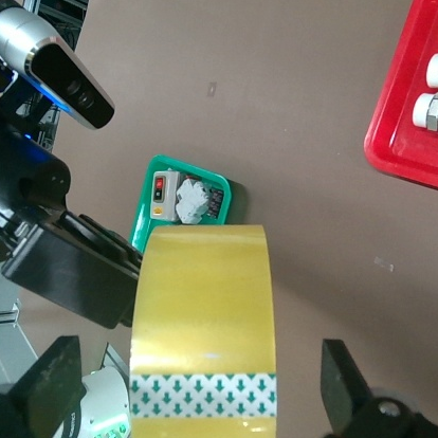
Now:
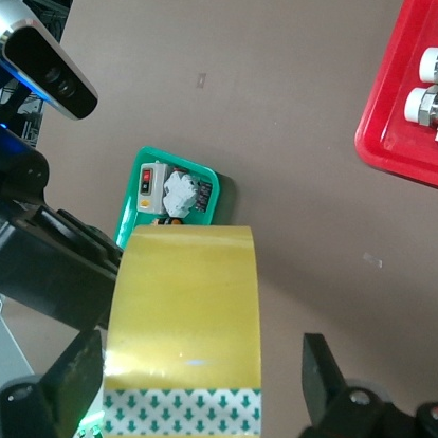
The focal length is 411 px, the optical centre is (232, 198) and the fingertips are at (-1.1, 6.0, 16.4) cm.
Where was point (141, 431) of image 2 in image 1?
[165, 413]
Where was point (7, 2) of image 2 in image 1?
[33, 22]
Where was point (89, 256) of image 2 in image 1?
[111, 257]
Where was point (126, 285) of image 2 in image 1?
[148, 280]
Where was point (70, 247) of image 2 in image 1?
[93, 248]
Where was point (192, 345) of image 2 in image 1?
[211, 333]
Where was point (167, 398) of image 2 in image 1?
[189, 382]
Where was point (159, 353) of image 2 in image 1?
[181, 341]
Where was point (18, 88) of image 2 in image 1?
[40, 100]
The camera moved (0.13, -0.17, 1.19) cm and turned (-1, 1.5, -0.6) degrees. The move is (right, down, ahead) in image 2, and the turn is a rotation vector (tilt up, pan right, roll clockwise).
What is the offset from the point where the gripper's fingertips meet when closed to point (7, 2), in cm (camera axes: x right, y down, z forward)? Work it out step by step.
In image 1: (33, 22)
Lens distortion: small
Corrected for the turn = (33, 22) rotated by (1, -1.5, 0.6) degrees = (20, 9)
Parallax in x = 20 - 7 = 13 px
Pixels from centre = 20 - 232 = -212 px
Depth = (focal length * move right - pixels from centre * move ahead) / parallax = (411 * 0.13 - (-212) * 1.19) / 13 = (53.43 - (-252.28)) / 13 = 305.71 / 13 = 23.5 cm
Right of the camera ≈ -13.0 cm
Down from the camera ≈ -11.4 cm
Offset = (right, down, depth) - fingertips = (-13.0, -11.4, 23.5) - (-1.1, 6.0, 16.4) = (-11.9, -17.4, 7.1) cm
Between the fingers? no
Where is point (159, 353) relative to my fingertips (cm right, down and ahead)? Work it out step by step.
In image 1: (181, 341)
Lens distortion: small, but the point shifts too little to triangulate reliably
Depth ≈ 15.7 cm
Right of the camera = (x - centre x) * depth / focal length = (159 - 232) * 15.7 / 411 = -2.8 cm
Down from the camera = (y - centre y) * depth / focal length = (353 - 198) * 15.7 / 411 = 5.9 cm
Offset = (right, down, depth) - fingertips = (-2.8, 5.9, 15.7) - (-1.1, 6.0, 16.4) = (-1.7, -0.1, -0.7) cm
Between the fingers? yes
